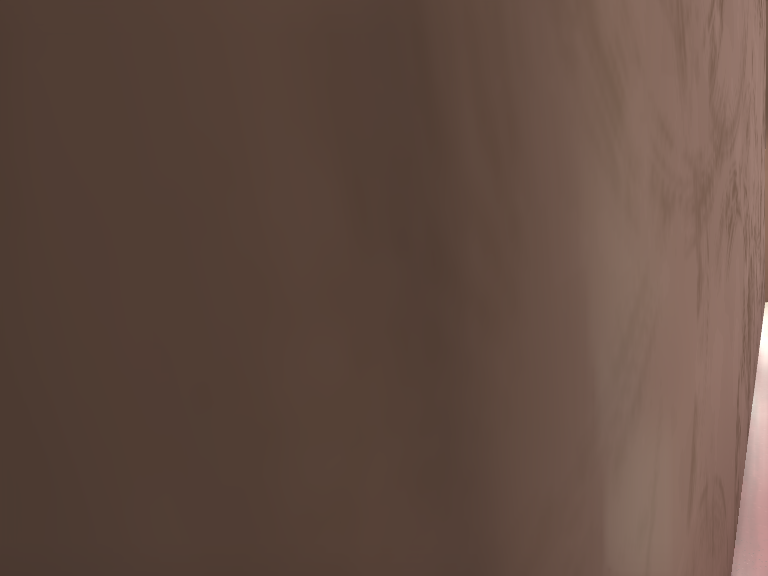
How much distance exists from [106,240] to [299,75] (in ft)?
0.24

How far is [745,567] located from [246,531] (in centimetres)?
172.0

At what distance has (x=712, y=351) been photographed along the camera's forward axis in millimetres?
919

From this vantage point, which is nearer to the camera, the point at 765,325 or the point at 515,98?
the point at 515,98

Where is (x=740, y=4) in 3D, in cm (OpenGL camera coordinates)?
(102.3, 81.3, -136.1)

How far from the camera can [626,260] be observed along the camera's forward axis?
42.1cm

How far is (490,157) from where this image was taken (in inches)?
8.94

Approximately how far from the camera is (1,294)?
0.09 metres

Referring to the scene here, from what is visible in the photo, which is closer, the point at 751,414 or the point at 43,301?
the point at 43,301

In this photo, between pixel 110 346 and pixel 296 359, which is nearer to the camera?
pixel 110 346

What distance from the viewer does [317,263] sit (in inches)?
5.67

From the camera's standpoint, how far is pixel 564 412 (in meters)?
0.31

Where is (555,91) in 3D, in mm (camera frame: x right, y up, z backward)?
(105, 120, -289)

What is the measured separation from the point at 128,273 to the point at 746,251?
2.05m

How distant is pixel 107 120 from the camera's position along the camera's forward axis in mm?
99

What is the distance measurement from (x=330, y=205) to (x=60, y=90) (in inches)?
2.89

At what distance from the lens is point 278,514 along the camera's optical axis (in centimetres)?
13.4

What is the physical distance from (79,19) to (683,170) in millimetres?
731

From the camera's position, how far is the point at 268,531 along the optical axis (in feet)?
0.43

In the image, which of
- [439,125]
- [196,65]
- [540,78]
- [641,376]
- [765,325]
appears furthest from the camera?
[765,325]

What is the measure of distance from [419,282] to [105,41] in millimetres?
122

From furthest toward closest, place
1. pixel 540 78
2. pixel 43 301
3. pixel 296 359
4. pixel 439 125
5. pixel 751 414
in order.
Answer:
pixel 751 414
pixel 540 78
pixel 439 125
pixel 296 359
pixel 43 301

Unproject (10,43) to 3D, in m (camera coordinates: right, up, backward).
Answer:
(-0.068, 0.045, -0.087)
